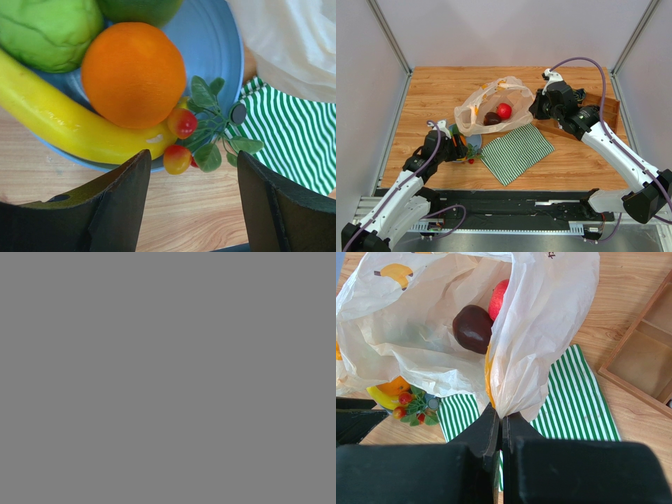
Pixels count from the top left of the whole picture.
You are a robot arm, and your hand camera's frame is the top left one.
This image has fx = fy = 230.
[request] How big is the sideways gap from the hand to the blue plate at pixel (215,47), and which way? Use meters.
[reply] 0.020 m right.
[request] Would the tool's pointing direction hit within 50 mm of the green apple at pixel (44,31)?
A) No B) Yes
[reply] A)
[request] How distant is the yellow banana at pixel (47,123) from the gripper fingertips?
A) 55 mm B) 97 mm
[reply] B)
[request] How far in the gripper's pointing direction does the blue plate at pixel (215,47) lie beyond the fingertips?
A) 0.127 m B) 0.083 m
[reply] A)
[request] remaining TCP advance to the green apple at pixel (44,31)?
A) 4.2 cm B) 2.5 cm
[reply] A)
